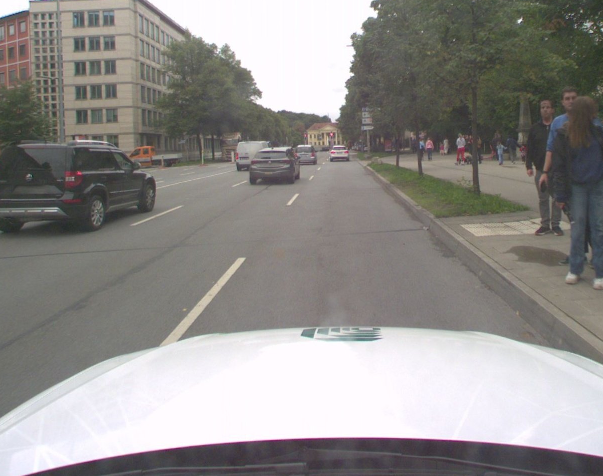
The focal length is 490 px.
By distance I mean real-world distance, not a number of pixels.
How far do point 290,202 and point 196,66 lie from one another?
53.4 m

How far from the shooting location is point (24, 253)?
7.56m

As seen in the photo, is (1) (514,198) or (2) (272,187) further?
(2) (272,187)

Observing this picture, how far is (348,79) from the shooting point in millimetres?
65659

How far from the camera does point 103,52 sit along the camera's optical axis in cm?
5933

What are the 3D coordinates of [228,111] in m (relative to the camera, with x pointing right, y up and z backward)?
(-9.76, 16.89, -64.85)

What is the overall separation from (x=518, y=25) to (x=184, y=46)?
57.3 m

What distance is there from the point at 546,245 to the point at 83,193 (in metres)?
7.47

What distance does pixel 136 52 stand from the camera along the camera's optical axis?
6060 centimetres

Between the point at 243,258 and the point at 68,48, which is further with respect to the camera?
the point at 68,48

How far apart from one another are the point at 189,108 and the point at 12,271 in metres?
58.7

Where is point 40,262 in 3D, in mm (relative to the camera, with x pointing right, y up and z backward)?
(-3444, -271, -6924)

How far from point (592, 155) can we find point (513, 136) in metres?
22.6

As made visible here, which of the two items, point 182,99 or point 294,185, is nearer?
point 294,185

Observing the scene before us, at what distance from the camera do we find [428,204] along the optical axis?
33.7 feet

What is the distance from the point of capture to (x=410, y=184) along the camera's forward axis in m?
14.7

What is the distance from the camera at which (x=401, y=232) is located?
824cm

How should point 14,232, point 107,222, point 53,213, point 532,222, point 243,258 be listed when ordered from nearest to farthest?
point 243,258 < point 532,222 < point 53,213 < point 14,232 < point 107,222

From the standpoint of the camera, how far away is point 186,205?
1270cm

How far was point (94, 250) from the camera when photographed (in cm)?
760

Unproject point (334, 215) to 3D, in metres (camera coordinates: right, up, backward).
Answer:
(0.72, 0.48, -10.19)

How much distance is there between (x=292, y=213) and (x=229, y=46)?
70615 mm

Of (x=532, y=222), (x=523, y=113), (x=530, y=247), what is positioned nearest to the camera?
(x=530, y=247)
